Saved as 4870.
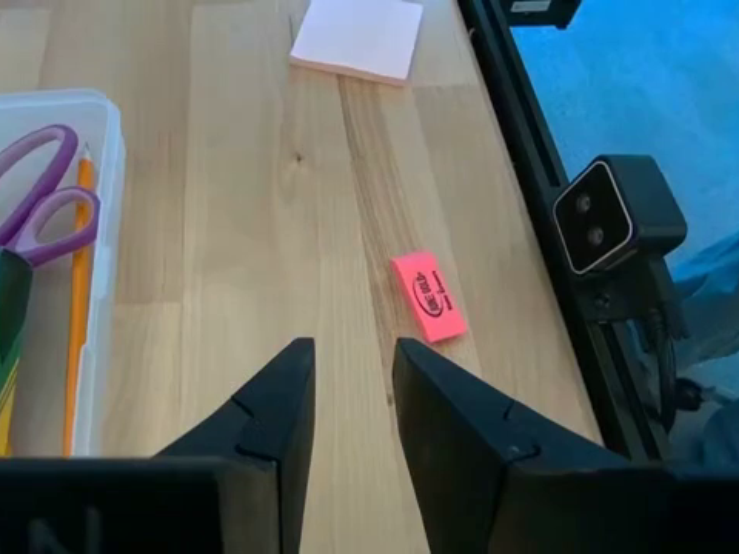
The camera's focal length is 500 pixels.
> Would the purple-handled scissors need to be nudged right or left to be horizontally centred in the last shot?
right
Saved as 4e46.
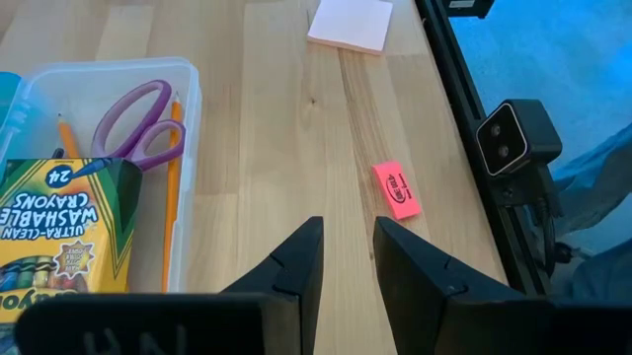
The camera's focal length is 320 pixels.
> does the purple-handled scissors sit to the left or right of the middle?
left
